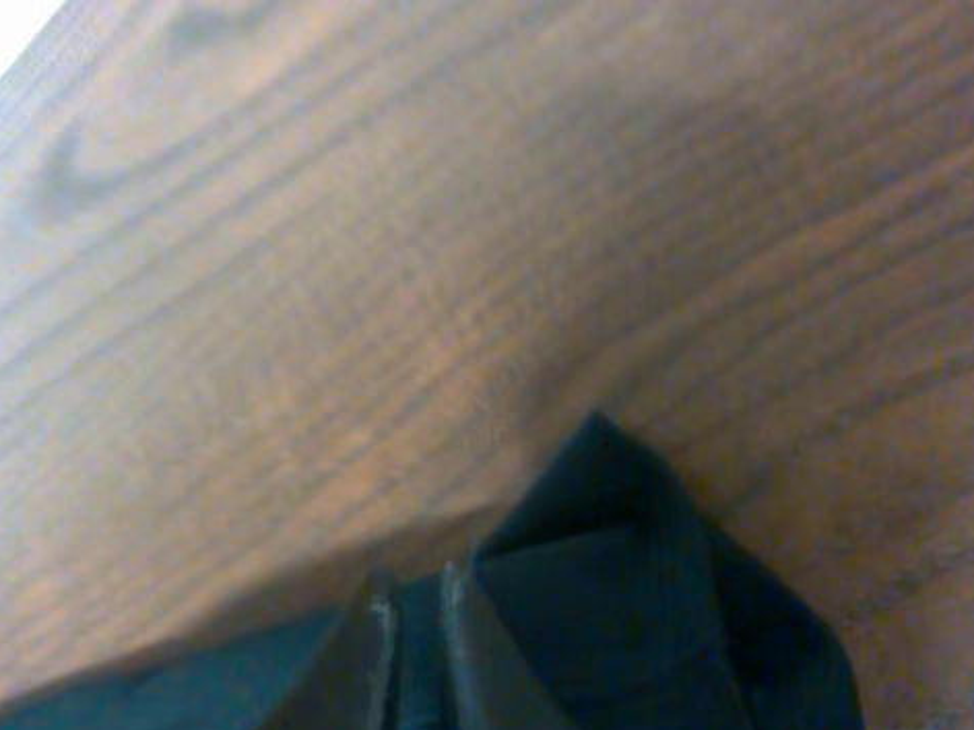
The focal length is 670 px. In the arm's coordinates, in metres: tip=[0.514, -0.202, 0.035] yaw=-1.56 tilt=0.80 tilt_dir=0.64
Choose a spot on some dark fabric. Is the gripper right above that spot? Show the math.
Dark fabric: pixel (613, 629)
Going straight down, the gripper lands at: (520, 586)
Offset right in the image ≈ 0.017 m
Offset up in the image ≈ -0.007 m
Image right, in the arm's axes = (cos(yaw), sin(yaw)) = (cos(-1.56), sin(-1.56)) = (0.011, -1.000)
Image up, in the arm's axes = (-sin(yaw), cos(yaw)) = (1.000, 0.011)
Move = offset right × image right + offset up × image up = 0.017 × (0.011, -1.000) + (-0.007) × (1.000, 0.011) = (-0.007, -0.017) m
New position = tip + move = (0.514, -0.202) + (-0.007, -0.017) = (0.507, -0.219) m
Length of the move = √((-0.007)² + (-0.017)²) = 0.018 m
Lined up (within 0.02 m)? 0.018 < 0.02, so yes
